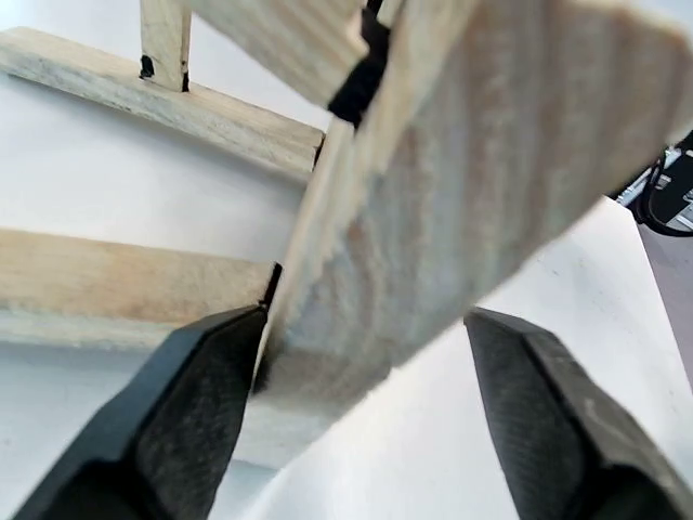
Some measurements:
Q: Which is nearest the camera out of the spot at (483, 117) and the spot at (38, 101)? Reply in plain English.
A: When the spot at (483, 117) and the spot at (38, 101) are compared by distance to the camera, the closer is the spot at (483, 117).
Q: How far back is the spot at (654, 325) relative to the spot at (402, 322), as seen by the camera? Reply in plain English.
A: From the viewpoint, the spot at (654, 325) is farther than the spot at (402, 322) by approximately 216mm.
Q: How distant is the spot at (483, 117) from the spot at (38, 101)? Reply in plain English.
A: A straight line from the spot at (38, 101) to the spot at (483, 117) would be 292mm long.
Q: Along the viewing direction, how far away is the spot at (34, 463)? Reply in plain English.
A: From the viewpoint of this photo, the spot at (34, 463) is 102mm away.
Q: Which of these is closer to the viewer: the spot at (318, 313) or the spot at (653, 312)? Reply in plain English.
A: From the camera's viewpoint, the closer of the spot at (318, 313) and the spot at (653, 312) is the spot at (318, 313).
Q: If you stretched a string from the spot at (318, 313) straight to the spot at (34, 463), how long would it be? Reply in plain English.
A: The spot at (318, 313) and the spot at (34, 463) sit about 114mm from each other.
